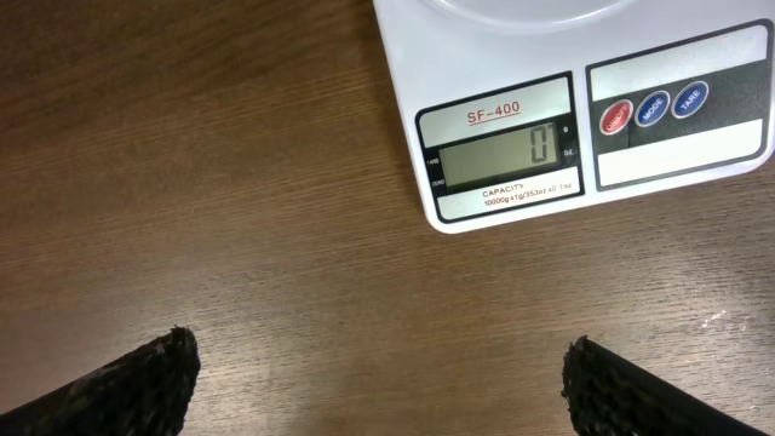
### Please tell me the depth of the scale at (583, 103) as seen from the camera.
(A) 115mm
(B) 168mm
(B) 168mm

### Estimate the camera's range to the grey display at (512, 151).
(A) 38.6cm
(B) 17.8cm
(B) 17.8cm

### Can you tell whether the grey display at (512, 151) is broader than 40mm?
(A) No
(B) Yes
(A) No

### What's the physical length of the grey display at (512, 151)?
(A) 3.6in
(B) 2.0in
(B) 2.0in

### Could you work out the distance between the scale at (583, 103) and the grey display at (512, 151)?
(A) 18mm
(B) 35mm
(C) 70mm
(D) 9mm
(B) 35mm

